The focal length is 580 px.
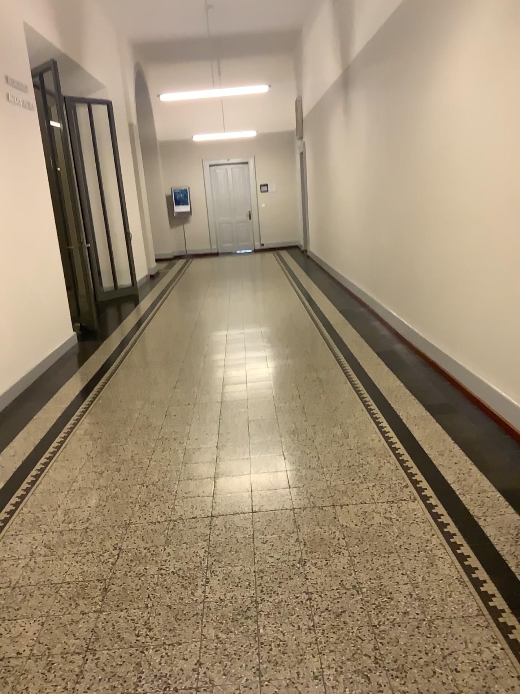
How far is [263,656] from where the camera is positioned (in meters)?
1.95

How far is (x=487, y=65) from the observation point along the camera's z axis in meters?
3.40

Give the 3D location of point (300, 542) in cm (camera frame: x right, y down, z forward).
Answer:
(19, 90, 255)

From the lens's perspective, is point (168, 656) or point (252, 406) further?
point (252, 406)

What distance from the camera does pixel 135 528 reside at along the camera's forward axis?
2768mm

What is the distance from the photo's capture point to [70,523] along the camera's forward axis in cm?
286

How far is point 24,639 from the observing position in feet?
6.91

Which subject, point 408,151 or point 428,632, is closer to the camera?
point 428,632

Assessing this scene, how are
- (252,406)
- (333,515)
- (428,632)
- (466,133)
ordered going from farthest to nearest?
(252,406)
(466,133)
(333,515)
(428,632)

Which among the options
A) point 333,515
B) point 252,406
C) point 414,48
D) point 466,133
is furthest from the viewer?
point 414,48

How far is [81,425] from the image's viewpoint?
4070 millimetres

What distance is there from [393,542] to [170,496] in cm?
118

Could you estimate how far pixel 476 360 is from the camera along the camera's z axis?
3900 millimetres

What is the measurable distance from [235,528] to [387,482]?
848mm

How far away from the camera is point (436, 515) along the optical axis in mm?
2650

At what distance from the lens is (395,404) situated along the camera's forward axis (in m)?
4.07

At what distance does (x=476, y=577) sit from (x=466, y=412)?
1712 mm

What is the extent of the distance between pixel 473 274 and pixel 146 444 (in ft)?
7.91

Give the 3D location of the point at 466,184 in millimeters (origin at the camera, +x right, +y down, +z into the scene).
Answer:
(1372, -1026, 3816)

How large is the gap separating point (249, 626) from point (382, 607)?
1.61ft

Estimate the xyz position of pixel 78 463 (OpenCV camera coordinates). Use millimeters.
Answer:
(-1098, 756, 3508)

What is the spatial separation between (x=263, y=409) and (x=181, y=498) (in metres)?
1.25
